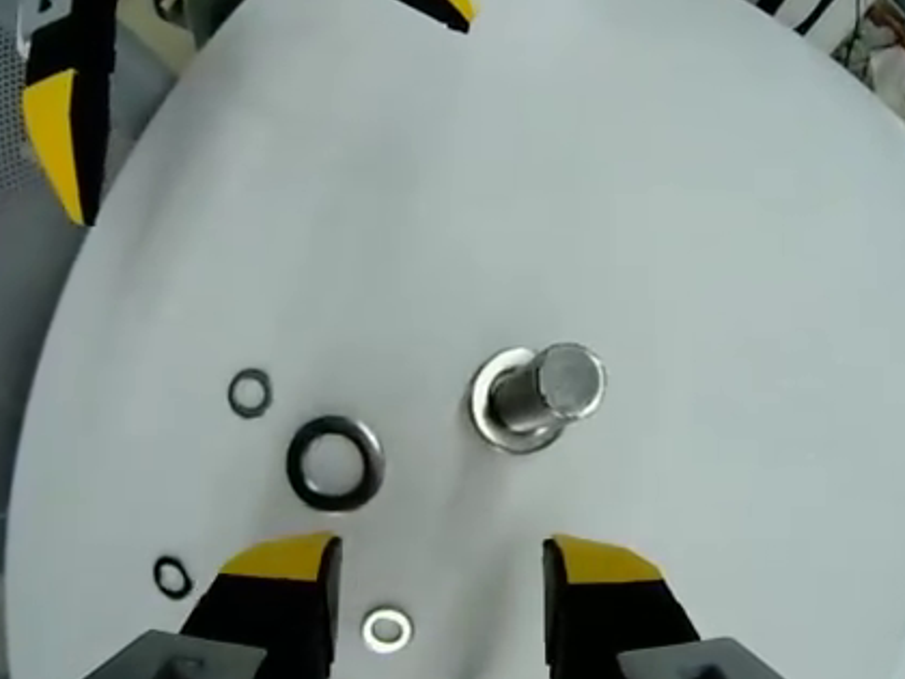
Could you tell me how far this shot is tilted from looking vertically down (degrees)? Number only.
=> 14
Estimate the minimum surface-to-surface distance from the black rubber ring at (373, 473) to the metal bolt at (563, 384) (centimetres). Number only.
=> 4.1
